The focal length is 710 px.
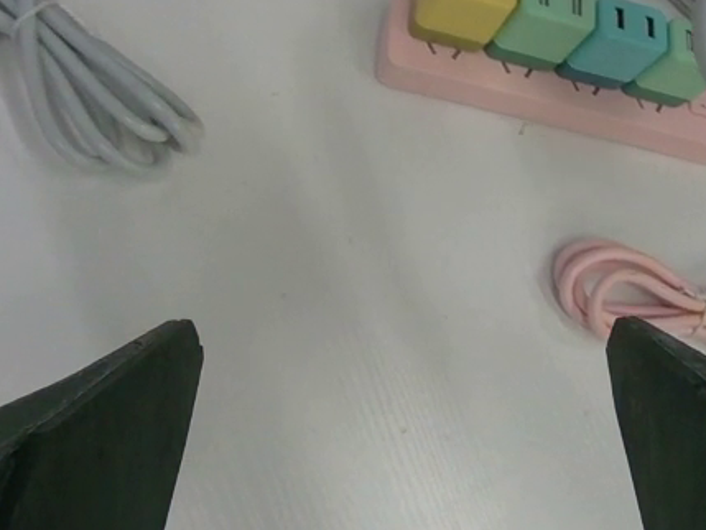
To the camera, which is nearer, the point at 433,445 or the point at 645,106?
the point at 433,445

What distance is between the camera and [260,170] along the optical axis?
35.0cm

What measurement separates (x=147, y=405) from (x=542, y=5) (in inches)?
10.97

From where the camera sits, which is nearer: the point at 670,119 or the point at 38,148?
the point at 38,148

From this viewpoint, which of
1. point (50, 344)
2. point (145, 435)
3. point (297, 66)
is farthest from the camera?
point (297, 66)

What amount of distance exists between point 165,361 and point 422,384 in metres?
0.231

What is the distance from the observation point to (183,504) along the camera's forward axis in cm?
31.1

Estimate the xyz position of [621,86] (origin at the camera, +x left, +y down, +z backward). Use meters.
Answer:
(-0.147, -0.098, -0.375)

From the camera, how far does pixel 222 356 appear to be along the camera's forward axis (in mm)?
327

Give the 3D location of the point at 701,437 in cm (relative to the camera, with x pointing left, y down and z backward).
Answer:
(-5.0, 2.5, -9.9)

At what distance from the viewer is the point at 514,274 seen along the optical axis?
373mm

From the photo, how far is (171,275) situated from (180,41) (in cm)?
11.7

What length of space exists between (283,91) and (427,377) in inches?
6.31

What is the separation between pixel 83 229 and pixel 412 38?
18.1 centimetres

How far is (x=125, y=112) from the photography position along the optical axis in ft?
1.023

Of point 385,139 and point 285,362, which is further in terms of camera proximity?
point 385,139

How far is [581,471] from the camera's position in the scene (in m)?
0.360

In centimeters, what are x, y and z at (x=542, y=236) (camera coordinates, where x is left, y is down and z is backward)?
(-10.4, -1.6, -38.3)

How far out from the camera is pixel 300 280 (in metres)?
0.343

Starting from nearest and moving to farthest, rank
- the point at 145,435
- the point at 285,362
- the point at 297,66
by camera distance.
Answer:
the point at 145,435 < the point at 285,362 < the point at 297,66

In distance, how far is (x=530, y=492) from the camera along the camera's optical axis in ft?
1.152

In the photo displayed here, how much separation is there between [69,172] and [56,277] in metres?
0.048

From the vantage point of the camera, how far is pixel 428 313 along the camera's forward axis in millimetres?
357
